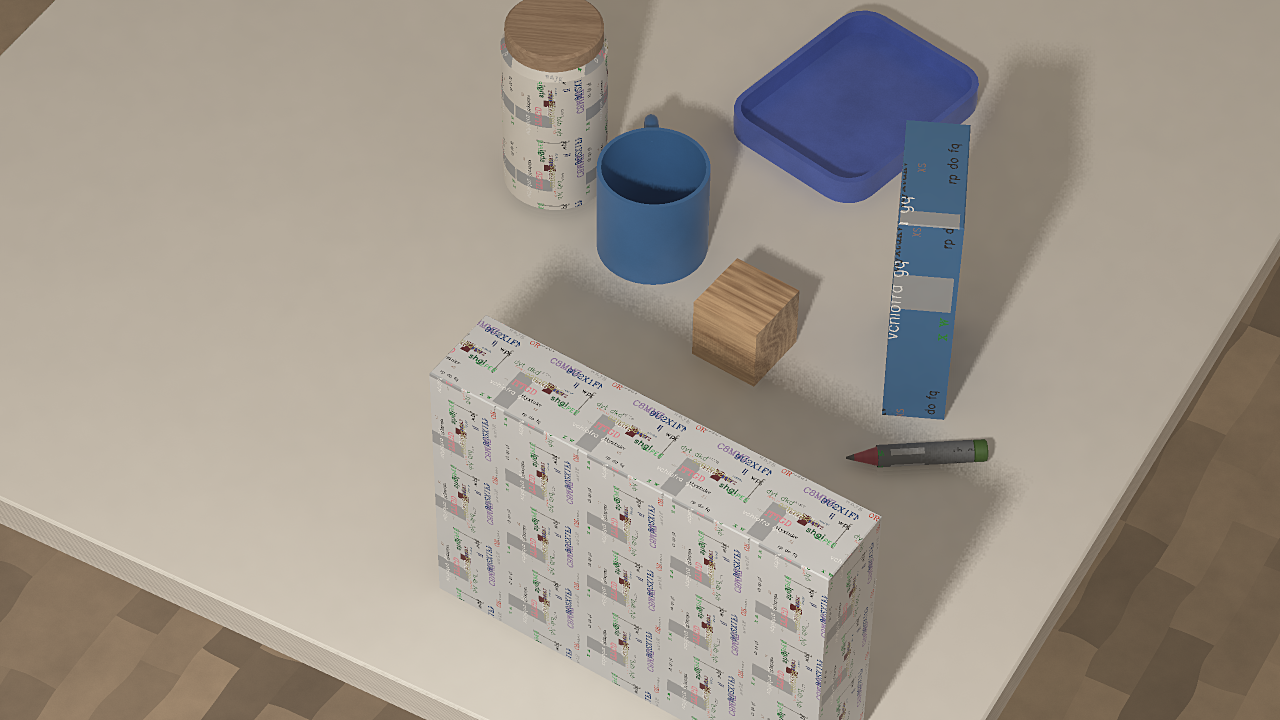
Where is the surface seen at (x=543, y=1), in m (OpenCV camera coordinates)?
(-0.067, -0.248, 2.571)

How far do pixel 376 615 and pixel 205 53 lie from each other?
54.9 centimetres

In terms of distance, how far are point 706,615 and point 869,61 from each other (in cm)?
63.7

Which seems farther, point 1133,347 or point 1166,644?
point 1166,644

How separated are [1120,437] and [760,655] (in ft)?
1.262

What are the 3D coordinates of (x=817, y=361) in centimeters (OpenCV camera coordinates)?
(12.2, 0.1, 255.0)

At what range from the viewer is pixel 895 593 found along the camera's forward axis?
2413 millimetres

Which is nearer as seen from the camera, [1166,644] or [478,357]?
[478,357]

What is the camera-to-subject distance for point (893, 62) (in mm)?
2748

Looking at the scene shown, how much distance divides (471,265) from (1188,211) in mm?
512

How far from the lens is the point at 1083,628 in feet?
11.485

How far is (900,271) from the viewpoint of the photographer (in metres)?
2.412

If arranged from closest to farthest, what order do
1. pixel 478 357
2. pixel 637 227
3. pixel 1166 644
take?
pixel 478 357 < pixel 637 227 < pixel 1166 644

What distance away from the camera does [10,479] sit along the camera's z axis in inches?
97.29

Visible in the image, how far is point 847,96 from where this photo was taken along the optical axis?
2723 millimetres

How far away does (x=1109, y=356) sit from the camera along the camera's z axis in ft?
8.385

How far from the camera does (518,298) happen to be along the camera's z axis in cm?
258.7
